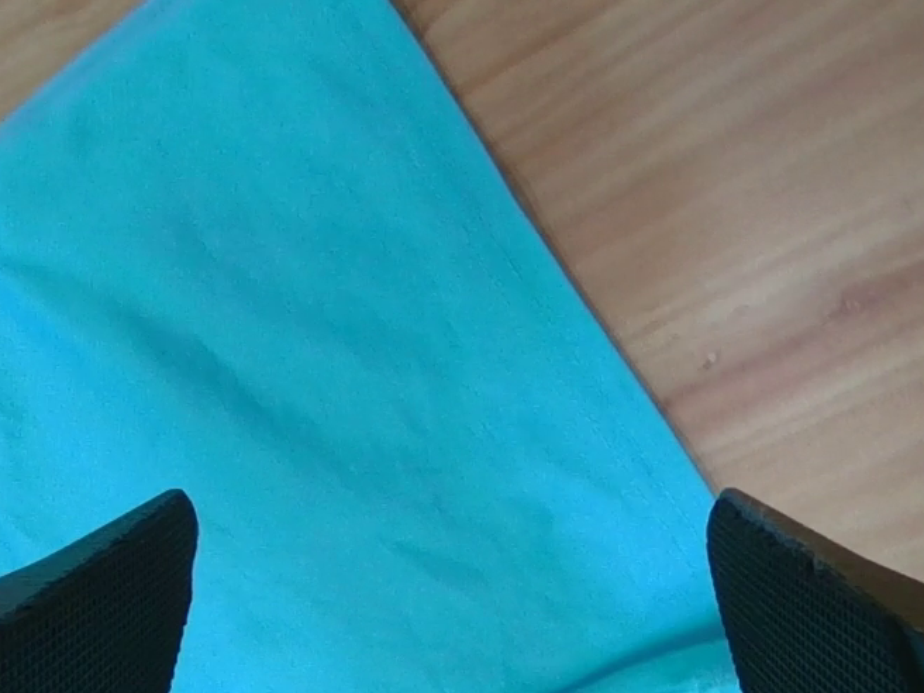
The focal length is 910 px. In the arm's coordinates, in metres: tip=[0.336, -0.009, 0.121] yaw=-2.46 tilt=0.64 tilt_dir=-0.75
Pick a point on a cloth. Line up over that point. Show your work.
Cloth: at (219, 295)
Spot straight below the gripper: (503, 366)
Error right in the image ≈ -0.079 m
Error up in the image ≈ 0.020 m
Image right, in the arm's axes = (cos(yaw), sin(yaw)) = (cos(-2.46), sin(-2.46)) = (-0.777, -0.630)
Image up, in the arm's axes = (-sin(yaw), cos(yaw)) = (0.630, -0.777)
Move = error right × image right + error up × image up = -0.079 × (-0.777, -0.630) + 0.020 × (0.630, -0.777) = (0.074, 0.034) m
Target = tip + move = (0.336, -0.009) + (0.074, 0.034) = (0.410, 0.025) m
Distance to move = √(0.074² + 0.034²) = 0.081 m
Lined up before the move (within 0.02 m)? 0.081 ≥ 0.02, so no
